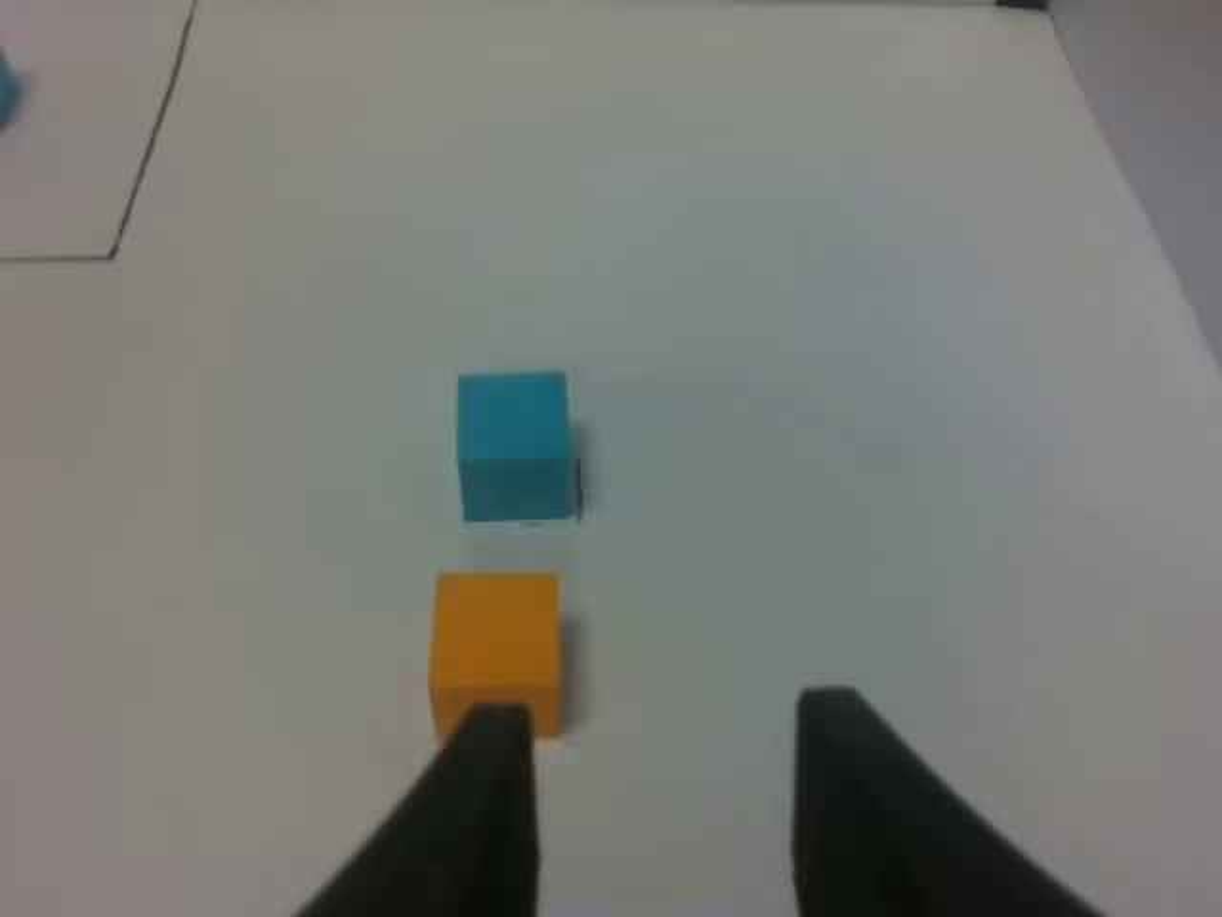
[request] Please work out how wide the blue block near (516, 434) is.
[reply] 0.039 m
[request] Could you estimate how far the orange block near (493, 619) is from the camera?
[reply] 0.361 m
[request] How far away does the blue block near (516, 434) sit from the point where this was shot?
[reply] 0.405 m
